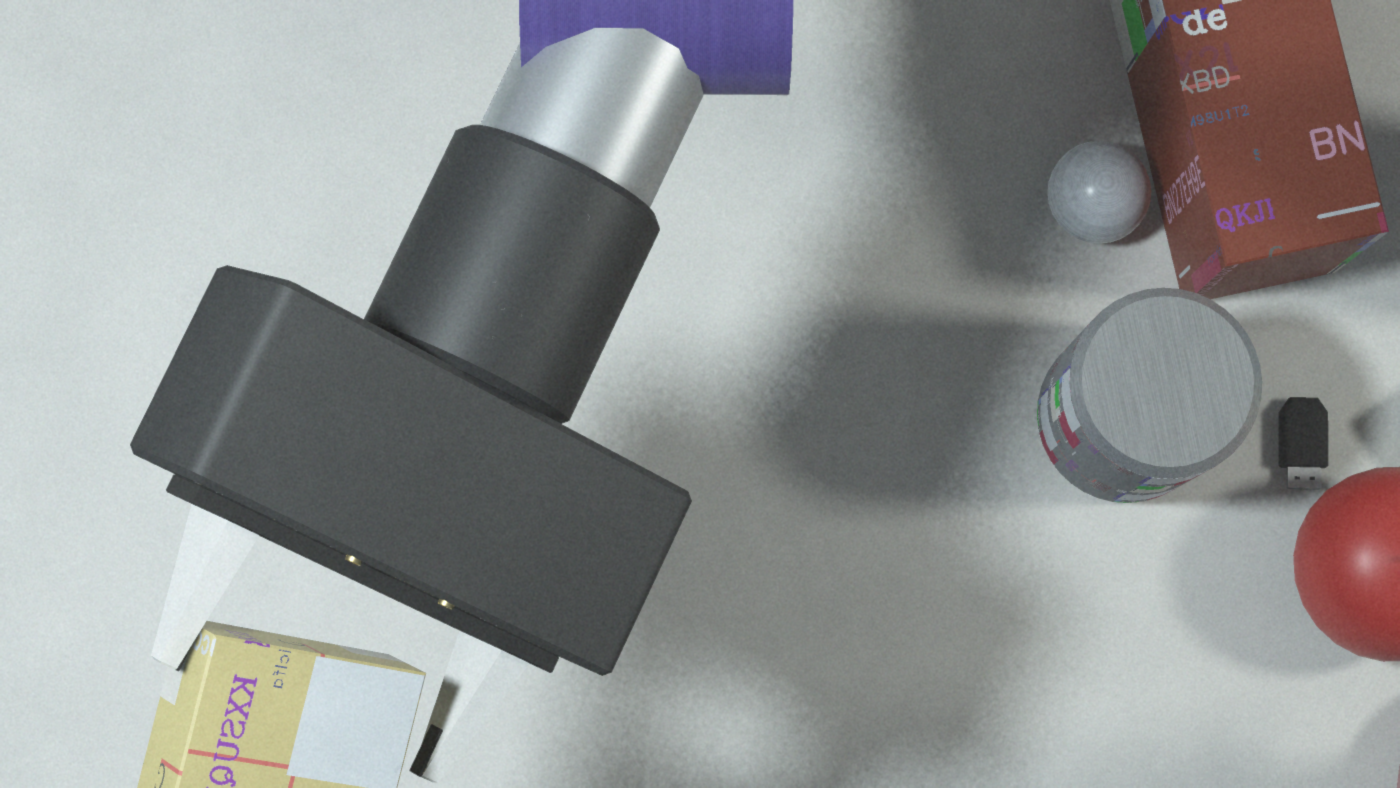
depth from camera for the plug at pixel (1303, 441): approx. 119 centimeters
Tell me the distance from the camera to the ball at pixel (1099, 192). approx. 117 centimeters
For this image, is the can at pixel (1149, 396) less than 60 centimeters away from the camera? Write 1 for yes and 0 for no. 0
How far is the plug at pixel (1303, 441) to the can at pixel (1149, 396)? approx. 13 centimeters
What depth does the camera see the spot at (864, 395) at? approx. 120 centimeters
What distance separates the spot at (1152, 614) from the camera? approx. 119 centimeters
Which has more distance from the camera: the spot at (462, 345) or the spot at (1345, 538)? the spot at (1345, 538)
